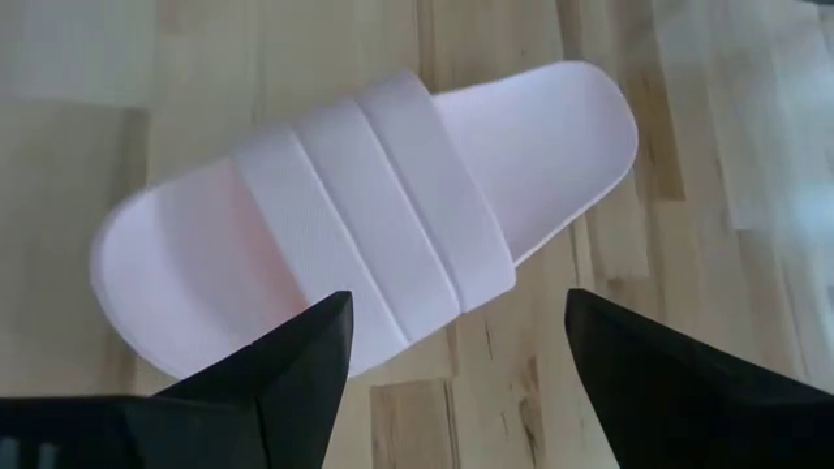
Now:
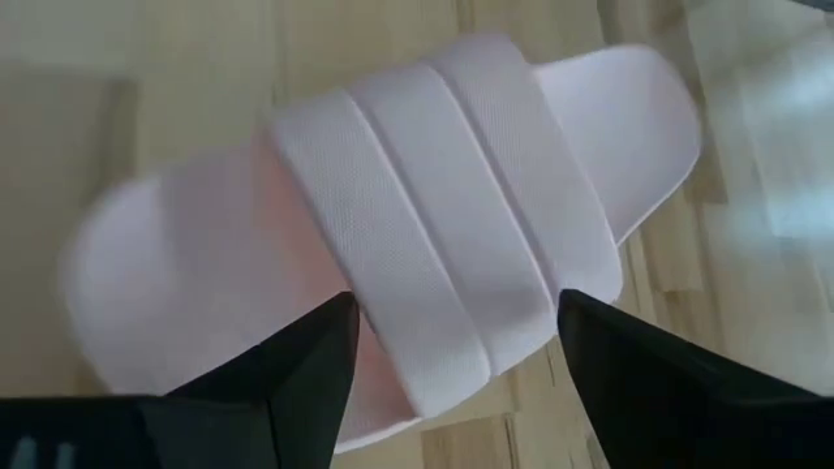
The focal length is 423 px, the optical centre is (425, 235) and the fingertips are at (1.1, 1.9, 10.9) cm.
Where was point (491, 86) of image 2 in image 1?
[401, 119]
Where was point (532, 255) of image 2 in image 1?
[438, 259]
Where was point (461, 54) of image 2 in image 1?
[380, 92]
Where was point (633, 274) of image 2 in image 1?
[577, 264]
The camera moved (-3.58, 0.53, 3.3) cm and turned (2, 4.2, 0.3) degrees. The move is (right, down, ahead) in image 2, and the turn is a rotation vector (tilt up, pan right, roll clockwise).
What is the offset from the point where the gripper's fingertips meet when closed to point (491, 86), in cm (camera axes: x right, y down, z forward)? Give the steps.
Match in image 1: (401, 119)
Lens distortion: small
With the camera's turn undone = (401, 119) rotated by (-2, -4.2, -0.3) degrees = (369, 134)
Parallax in x = 369 − 491 = -122 px
Pixels from centre = 369 − 425 = -56 px
Depth = (focal length × move right − pixels from centre × move ahead) ÷ parallax = (423 × (-3.58) − (-56) × 3.3) ÷ (-122) = (-1514.34 − (-184.8)) ÷ (-122) = -1329.54 ÷ (-122) = 10.9 cm
Right of the camera = (x − centre x) × depth ÷ focal length = (491 − 425) × 10.9 ÷ 423 = 1.7 cm
Down from the camera = (y − centre y) × depth ÷ focal length = (86 − 235) × 10.9 ÷ 423 = -3.8 cm
From the fingertips = (right, down, depth) − fingertips = (1.7, -3.8, 10.9) − (1.1, 1.9, 10.9) = (0.6, -5.7, 0.0) cm
If I closed now, would that point be between the fingertips? no
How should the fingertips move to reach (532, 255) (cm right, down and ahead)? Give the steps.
Match in image 1: (438, 259)
Lens distortion: small
With the camera's turn undone = (438, 259) rotated by (-2, -4.2, -0.3) degrees = (407, 274)
Parallax in x = 407 − 532 = -125 px
Pixels from centre = 407 − 425 = -18 px
Depth = (focal length × move right − pixels from centre × move ahead) ÷ parallax = (423 × (-3.58) − (-18) × 3.3) ÷ (-125) = (-1514.34 − (-59.4)) ÷ (-125) = -1454.94 ÷ (-125) = 11.6 cm
Right of the camera = (x − centre x) × depth ÷ focal length = (532 − 425) × 11.6 ÷ 423 = 2.9 cm
Down from the camera = (y − centre y) × depth ÷ focal length = (255 − 235) × 11.6 ÷ 423 = 0.5 cm
From the fingertips = (right, down, depth) − fingertips = (2.9, 0.5, 11.6) − (1.1, 1.9, 10.9) = (1.8, -1.4, 0.7) cm
If I closed now, would that point be between the fingertips? maybe
